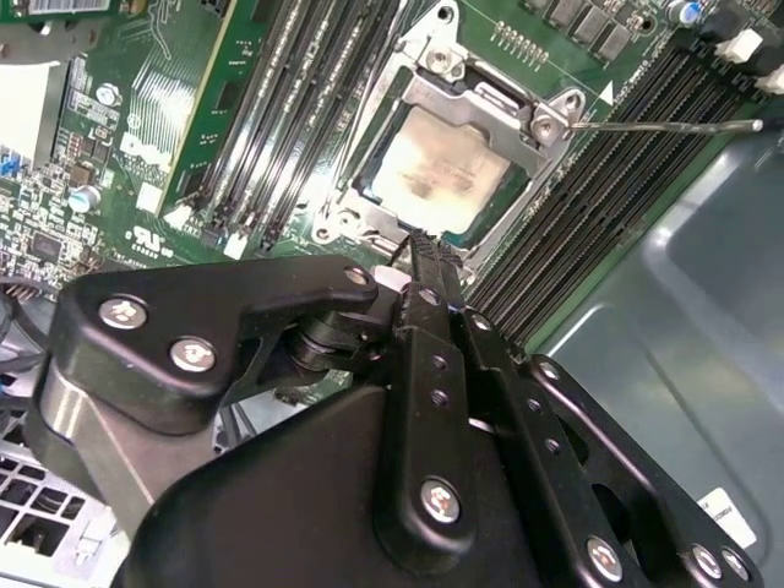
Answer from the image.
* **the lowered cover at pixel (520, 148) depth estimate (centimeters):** 17.9
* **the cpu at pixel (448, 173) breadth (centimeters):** 4.4
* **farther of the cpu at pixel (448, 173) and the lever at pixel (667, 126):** cpu
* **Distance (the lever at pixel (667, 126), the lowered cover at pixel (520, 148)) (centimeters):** 5.4
